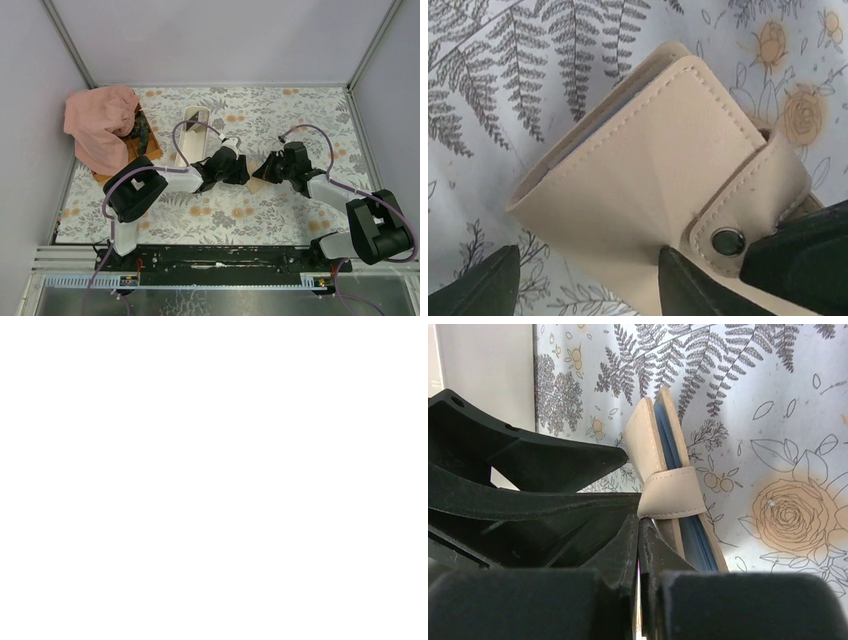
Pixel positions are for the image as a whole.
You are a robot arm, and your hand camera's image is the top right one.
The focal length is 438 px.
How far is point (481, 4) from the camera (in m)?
0.14
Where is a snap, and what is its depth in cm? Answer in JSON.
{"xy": [728, 242], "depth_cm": 13.0}
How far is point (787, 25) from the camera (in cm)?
20.3
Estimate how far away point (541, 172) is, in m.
0.14
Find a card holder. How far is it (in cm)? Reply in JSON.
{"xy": [640, 175], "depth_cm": 12.6}
